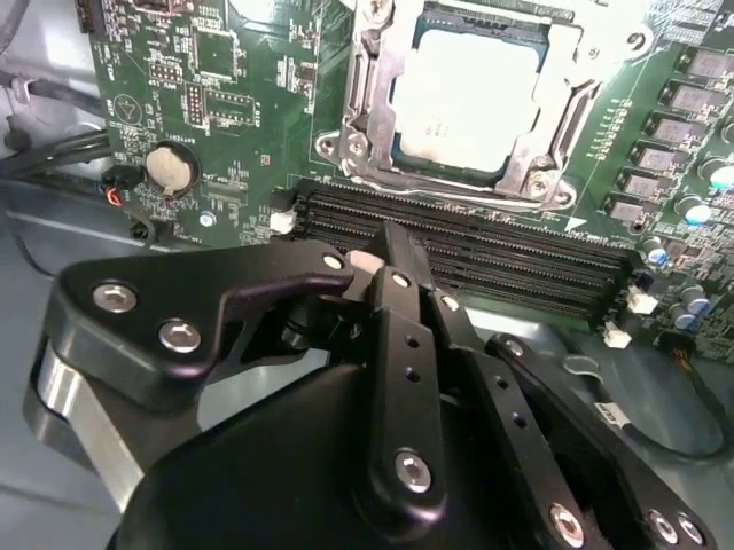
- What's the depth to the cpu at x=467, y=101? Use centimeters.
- It's 15.6 centimeters away.
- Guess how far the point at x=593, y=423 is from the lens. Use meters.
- About 0.100 meters from the camera.
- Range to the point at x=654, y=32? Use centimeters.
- The depth is 14.2 centimeters.
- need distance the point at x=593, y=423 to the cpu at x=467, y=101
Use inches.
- I'd say 4.3 inches.
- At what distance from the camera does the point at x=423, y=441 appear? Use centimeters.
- Somewhere near 6.8 centimeters.
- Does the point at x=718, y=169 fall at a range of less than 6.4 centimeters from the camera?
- Nope.
